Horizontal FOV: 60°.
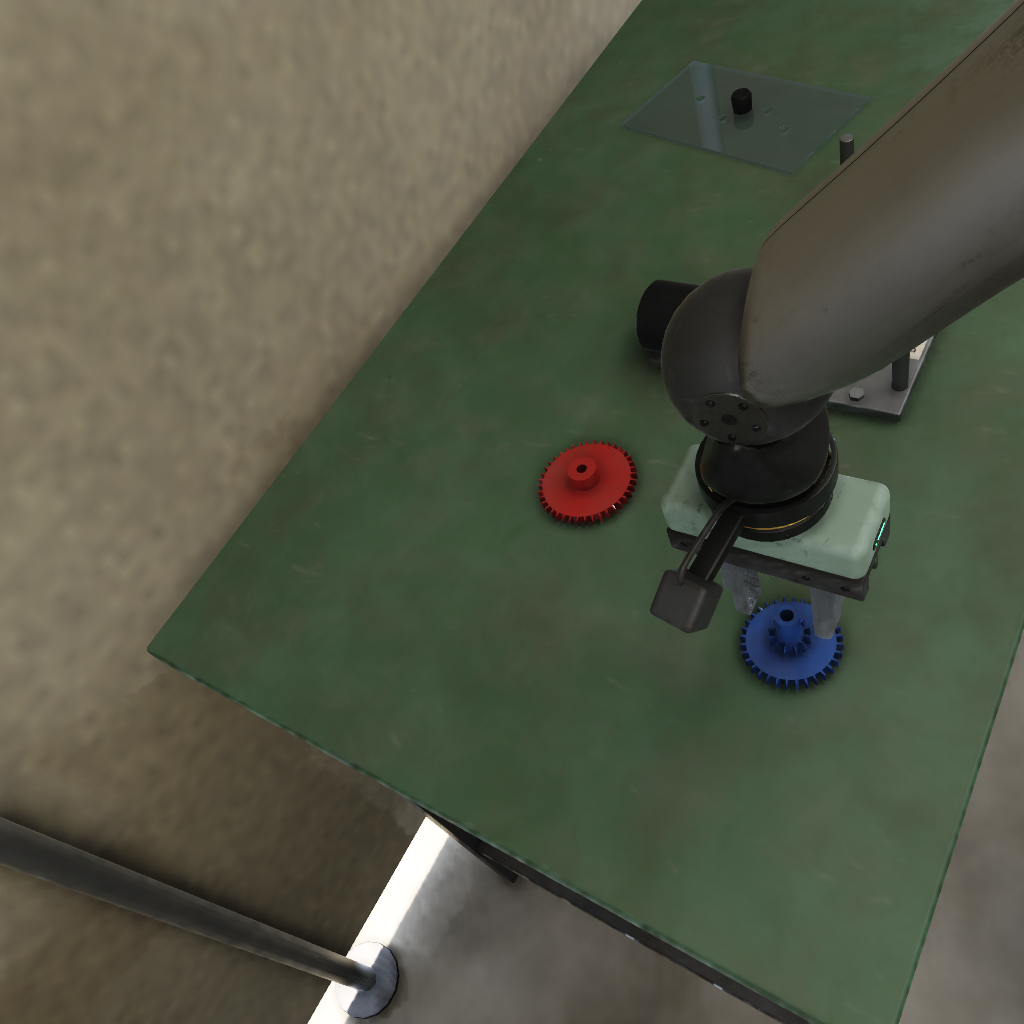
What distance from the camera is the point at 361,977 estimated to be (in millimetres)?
1363

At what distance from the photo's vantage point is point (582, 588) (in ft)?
2.248

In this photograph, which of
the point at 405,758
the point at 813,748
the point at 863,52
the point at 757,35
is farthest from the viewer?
the point at 757,35

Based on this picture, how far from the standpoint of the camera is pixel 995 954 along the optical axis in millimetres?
1182

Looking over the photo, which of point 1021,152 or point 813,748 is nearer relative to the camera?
point 1021,152

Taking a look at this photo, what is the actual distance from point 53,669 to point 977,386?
0.841m

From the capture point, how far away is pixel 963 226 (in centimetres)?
26.6

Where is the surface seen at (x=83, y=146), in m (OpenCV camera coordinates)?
(-0.355, -0.303, 0.737)

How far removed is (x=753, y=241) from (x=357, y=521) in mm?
459

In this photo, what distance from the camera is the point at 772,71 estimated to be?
100.0 cm

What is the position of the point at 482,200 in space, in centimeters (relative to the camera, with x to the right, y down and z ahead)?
(-3.9, -41.5, 118.4)

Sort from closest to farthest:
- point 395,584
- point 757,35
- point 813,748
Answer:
point 813,748, point 395,584, point 757,35

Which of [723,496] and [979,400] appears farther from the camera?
[979,400]

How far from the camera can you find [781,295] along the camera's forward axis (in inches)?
12.77

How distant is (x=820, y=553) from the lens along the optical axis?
0.450 meters

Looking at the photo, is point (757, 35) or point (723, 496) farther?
point (757, 35)

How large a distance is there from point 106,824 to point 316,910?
45.4 centimetres

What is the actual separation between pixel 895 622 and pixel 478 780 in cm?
30.3

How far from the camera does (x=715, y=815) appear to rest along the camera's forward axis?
0.559m

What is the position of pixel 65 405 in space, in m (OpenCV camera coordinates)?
(-0.393, -0.094, 0.781)

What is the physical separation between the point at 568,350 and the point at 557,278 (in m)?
0.108

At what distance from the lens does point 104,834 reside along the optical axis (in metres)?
0.937

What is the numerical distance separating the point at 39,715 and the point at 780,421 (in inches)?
30.06
